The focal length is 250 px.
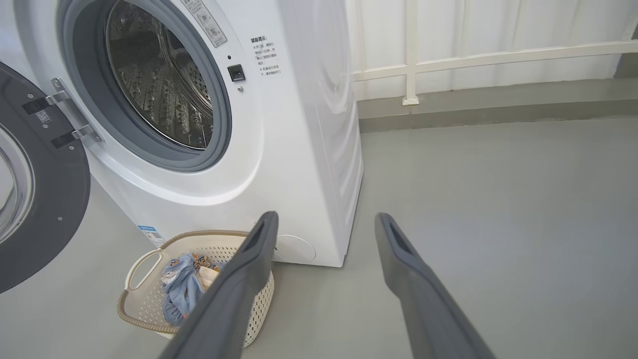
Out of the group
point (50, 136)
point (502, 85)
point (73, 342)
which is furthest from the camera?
point (502, 85)

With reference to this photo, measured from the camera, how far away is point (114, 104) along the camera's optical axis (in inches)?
19.21

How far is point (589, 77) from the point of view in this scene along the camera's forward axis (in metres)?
0.918

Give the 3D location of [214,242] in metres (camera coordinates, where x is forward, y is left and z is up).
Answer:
(0.581, 0.242, -0.151)

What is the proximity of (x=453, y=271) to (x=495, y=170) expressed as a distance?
1.263 feet

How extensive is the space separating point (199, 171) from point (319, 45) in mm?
327

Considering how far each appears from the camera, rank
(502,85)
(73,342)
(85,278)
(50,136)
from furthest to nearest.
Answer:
(502,85) → (85,278) → (73,342) → (50,136)

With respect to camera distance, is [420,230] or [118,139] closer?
[118,139]

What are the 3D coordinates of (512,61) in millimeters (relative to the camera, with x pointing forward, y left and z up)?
(890, -708, 424)

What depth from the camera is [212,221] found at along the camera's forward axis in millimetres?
556

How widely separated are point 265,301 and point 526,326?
0.455 m

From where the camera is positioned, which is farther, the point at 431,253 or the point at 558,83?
the point at 558,83

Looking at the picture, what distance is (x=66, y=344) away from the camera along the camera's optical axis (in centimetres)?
54.2

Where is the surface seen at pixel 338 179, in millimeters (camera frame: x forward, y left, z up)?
(514, -42, -4)

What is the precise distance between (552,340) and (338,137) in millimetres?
490

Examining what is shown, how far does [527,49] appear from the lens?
0.872 metres

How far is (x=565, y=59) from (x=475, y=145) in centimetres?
55.2

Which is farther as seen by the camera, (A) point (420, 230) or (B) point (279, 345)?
(A) point (420, 230)

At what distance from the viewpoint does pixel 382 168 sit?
0.837 m

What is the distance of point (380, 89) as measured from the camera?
3.623ft

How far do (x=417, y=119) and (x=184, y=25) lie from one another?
863 millimetres

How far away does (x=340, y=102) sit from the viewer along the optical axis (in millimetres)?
526

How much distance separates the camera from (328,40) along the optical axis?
0.442 m
